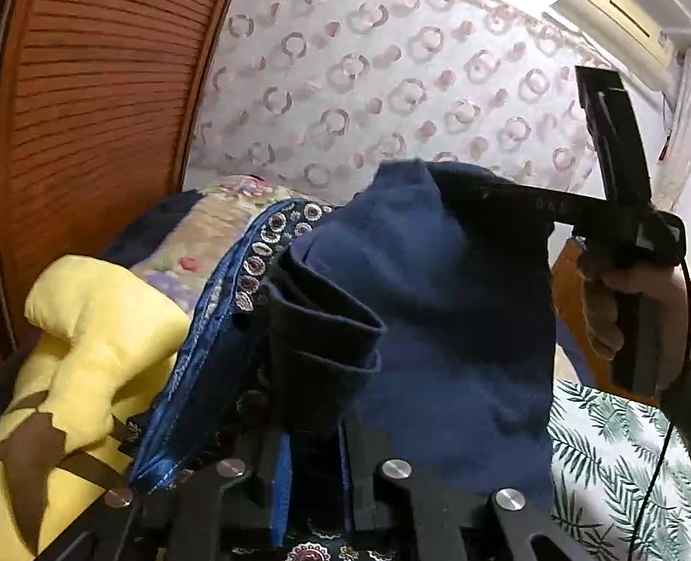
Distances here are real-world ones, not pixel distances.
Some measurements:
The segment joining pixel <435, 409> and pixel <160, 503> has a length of 13 centimeters.
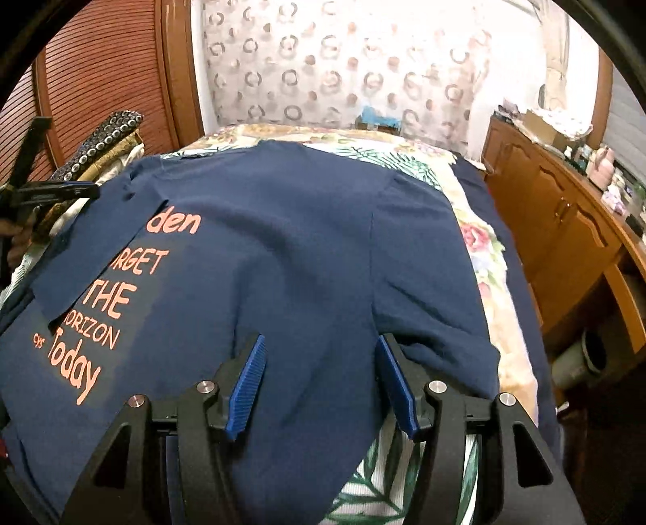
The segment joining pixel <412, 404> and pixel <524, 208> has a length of 155 centimeters.
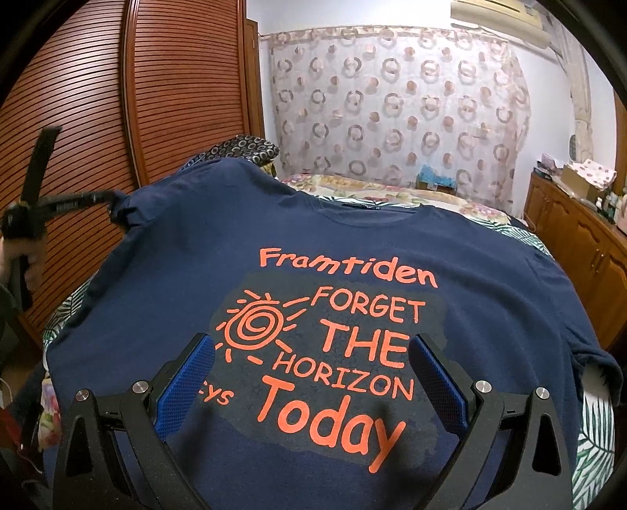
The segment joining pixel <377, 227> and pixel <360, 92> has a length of 192 centimeters.
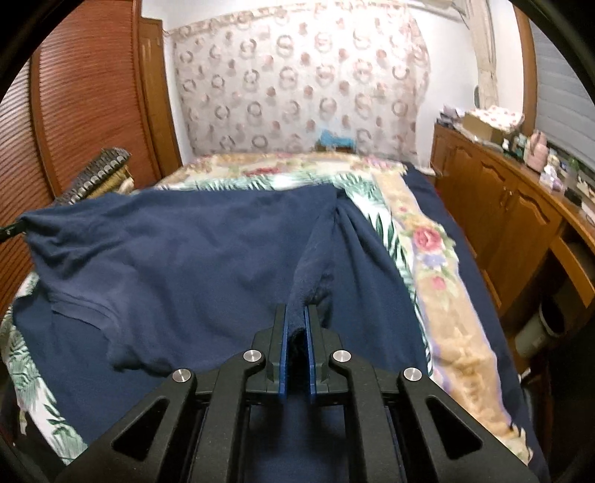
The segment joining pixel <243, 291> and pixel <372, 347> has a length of 11 centimeters.
